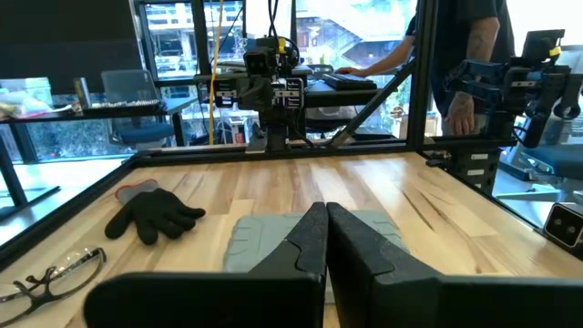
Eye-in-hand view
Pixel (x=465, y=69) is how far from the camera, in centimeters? Roughly 84.0cm.
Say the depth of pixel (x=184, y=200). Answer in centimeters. Maybe 55.3cm.
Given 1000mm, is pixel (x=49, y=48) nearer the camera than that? no
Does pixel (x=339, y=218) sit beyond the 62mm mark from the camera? yes
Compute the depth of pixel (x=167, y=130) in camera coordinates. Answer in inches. Around 102.5in.
